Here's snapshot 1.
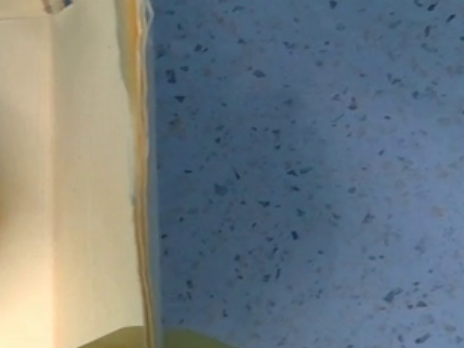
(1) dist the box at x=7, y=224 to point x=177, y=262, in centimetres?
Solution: 6.0 cm
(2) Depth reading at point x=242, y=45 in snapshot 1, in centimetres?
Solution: 18.7 cm
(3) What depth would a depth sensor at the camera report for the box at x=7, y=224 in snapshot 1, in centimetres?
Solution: 19.3 cm
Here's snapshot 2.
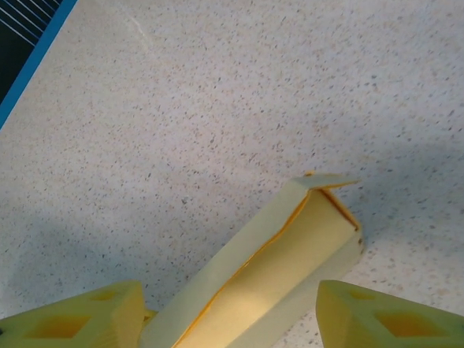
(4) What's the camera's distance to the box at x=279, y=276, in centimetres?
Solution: 15.1 cm
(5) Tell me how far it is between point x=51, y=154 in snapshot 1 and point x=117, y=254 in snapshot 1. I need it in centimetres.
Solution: 4.0 cm
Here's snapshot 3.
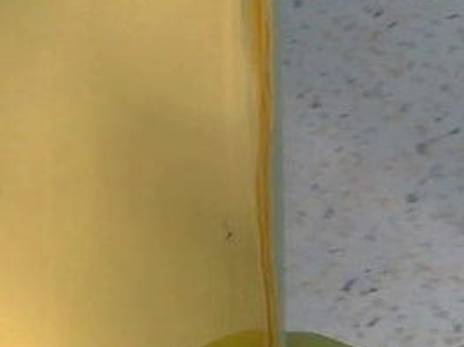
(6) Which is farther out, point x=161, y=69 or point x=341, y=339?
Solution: point x=341, y=339
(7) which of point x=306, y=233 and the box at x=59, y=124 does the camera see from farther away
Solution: point x=306, y=233
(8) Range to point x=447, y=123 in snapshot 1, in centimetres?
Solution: 18.8 cm
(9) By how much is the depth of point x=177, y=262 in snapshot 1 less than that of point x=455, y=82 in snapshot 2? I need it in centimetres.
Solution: 6.7 cm
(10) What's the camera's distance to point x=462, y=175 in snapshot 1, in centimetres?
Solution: 18.9 cm
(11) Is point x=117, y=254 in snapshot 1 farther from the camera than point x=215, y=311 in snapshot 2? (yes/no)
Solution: yes
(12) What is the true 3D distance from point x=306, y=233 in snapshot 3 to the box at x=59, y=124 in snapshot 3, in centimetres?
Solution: 8.4 cm
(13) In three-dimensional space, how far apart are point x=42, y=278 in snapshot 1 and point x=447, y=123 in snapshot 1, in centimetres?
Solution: 14.1 cm
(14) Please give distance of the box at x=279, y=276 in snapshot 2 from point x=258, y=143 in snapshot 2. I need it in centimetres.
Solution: 18.5 cm
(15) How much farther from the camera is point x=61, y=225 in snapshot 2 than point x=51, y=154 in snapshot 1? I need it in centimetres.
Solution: 20.0 cm
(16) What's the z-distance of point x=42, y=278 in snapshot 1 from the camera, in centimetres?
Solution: 19.6 cm
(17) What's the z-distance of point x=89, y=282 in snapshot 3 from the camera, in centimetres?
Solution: 19.5 cm
